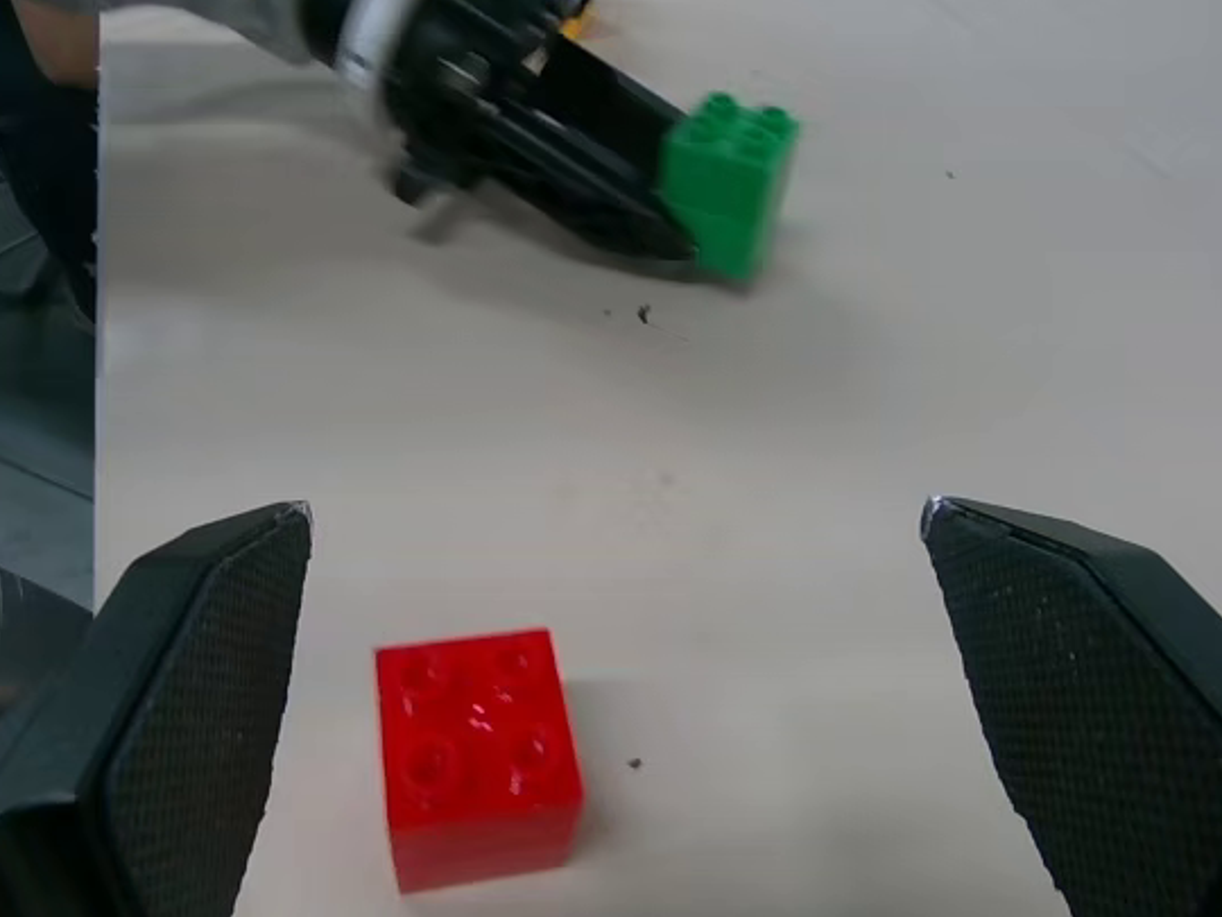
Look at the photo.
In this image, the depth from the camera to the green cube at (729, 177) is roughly 25.6 centimetres.
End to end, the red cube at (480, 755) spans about 4.3 centimetres.
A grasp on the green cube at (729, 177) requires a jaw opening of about 3.6 centimetres.
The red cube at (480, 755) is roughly 3.0 centimetres across.
